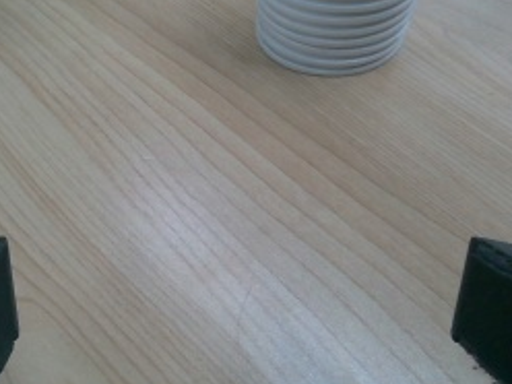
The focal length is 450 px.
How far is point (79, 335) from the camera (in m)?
0.148
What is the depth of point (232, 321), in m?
0.146
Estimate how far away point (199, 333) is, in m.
0.144
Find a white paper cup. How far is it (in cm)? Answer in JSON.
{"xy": [331, 23], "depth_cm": 18.5}
